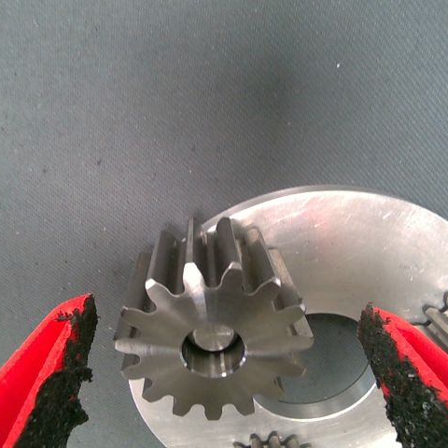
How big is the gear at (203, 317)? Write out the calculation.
Actual size: about 5.6 cm
Edges: (166, 231), (246, 414)
Apparent size = sqrt((246 - 166)^2 + (414 - 231)^2) = 200 px
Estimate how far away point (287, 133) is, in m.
0.112
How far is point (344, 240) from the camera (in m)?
0.116
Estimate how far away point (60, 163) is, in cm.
11.5
